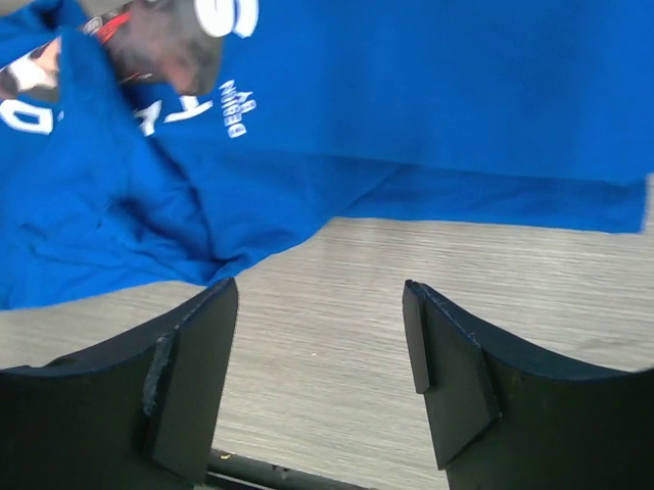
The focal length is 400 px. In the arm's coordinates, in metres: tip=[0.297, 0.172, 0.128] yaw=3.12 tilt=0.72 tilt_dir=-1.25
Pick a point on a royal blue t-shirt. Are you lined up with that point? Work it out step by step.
Royal blue t-shirt: at (477, 111)
Spot straight below the gripper: (373, 238)
Offset right in the picture ≈ 0.055 m
Offset up in the picture ≈ 0.073 m
Picture right, in the arm's axes = (cos(yaw), sin(yaw)) = (cos(3.12), sin(3.12)) = (-1.000, 0.022)
Picture up, in the arm's axes = (-sin(yaw), cos(yaw)) = (-0.022, -1.000)
Move = offset right × picture right + offset up × picture up = 0.055 × (-1.000, 0.022) + 0.073 × (-0.022, -1.000) = (-0.057, -0.072) m
New position = tip + move = (0.297, 0.172) + (-0.057, -0.072) = (0.240, 0.100) m
Distance to move = √((-0.057)² + (-0.072)²) = 0.092 m
Lined up (within 0.02 m)? 0.092 ≥ 0.02, so no
